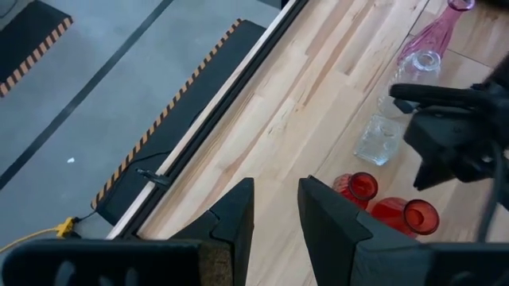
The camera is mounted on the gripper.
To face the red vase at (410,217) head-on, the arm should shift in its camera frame down.
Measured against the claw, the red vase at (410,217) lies right.
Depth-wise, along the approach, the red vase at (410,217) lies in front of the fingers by 17.4 centimeters.
